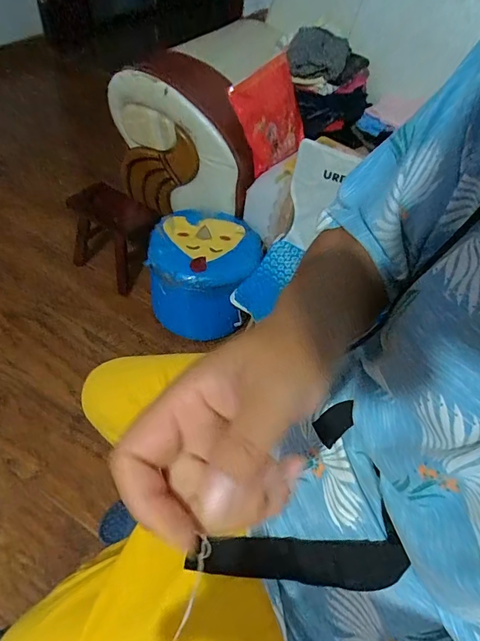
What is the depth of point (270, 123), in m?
1.058
